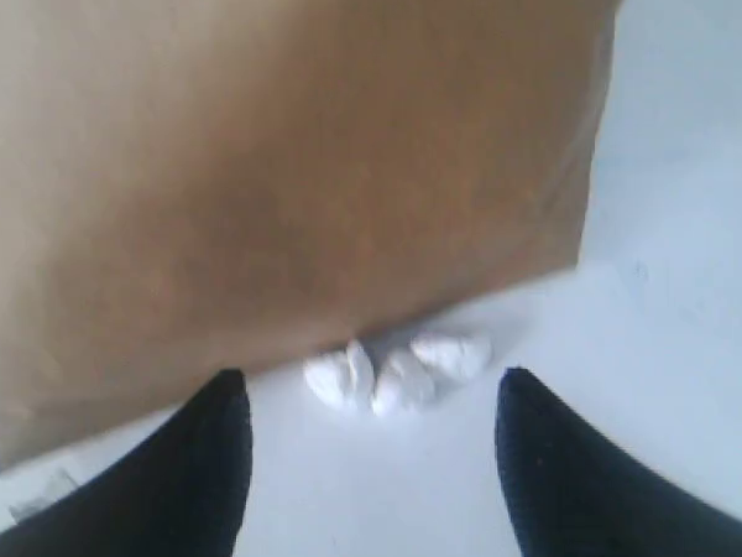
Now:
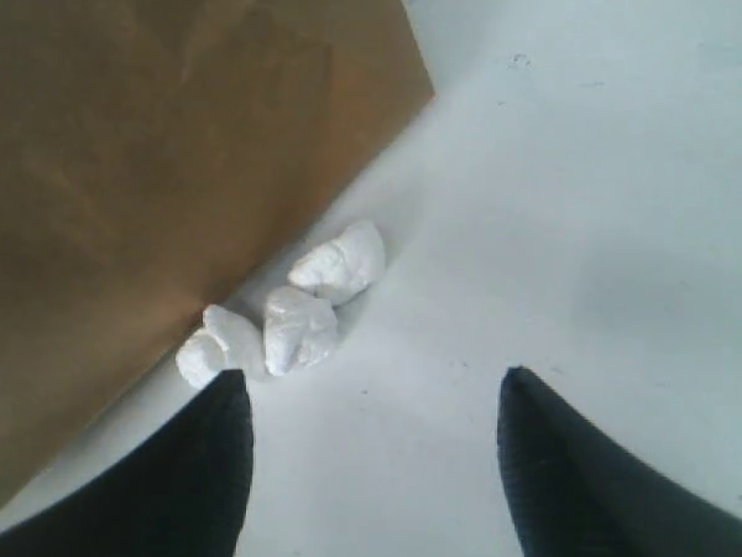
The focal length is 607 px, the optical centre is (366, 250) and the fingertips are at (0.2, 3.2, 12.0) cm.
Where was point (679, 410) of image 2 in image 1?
out of view
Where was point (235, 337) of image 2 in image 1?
[363, 374]
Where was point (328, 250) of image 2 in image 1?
[454, 343]
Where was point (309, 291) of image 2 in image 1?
[423, 364]
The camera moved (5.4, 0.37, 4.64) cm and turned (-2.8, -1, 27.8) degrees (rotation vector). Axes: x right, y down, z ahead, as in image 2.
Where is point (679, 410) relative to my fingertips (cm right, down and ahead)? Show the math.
Same point in image 1: out of view, so can't triangulate
Depth ≈ 14.1 cm
Right of the camera = (x - centre x) × depth / focal length = (679 - 366) × 14.1 / 607 = 7.3 cm
Down from the camera = (y - centre y) × depth / focal length = (410 - 250) × 14.1 / 607 = 3.7 cm
Offset = (right, down, depth) - fingertips = (7.3, 3.7, 14.1) - (0.2, 3.2, 12.0) = (7.1, 0.5, 2.1) cm
If I closed now, would that point be between the fingertips? no
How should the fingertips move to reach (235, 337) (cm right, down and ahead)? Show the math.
Same point in image 1: (363, 374)
Lens distortion: small
Corrected for the turn = (363, 374) rotated by (2.8, 1, -27.8) degrees = (424, 329)
Disparity in x = 424 - 235 = 189 px
Pixels from centre = 424 - 366 = 58 px
Depth = (focal length × move right - pixels from centre × move ahead) / disparity = (607 × 5.4 - 58 × 4.64) / 189 = (3277.8 - 269.12) / 189 = 3008.68 / 189 = 15.9 cm
Right of the camera = (x - centre x) × depth / focal length = (235 - 366) × 15.9 / 607 = -3.4 cm
Down from the camera = (y - centre y) × depth / focal length = (337 - 250) × 15.9 / 607 = 2.3 cm
Offset = (right, down, depth) - fingertips = (-3.4, 2.3, 15.9) - (0.2, 3.2, 12.0) = (-3.6, -0.9, 3.9) cm
If I closed now, would that point be between the fingertips? no
